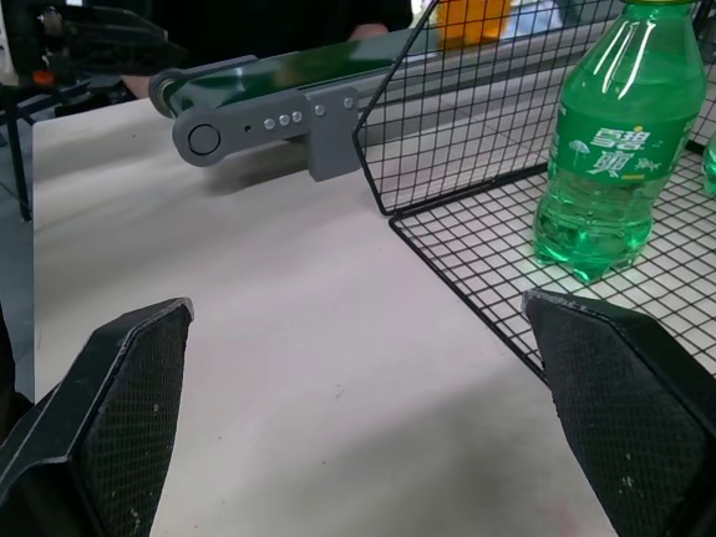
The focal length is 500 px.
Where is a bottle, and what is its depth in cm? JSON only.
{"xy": [635, 92], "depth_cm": 21.6}
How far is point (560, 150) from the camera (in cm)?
25.0
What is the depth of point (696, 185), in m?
0.34
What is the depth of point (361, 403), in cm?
23.0
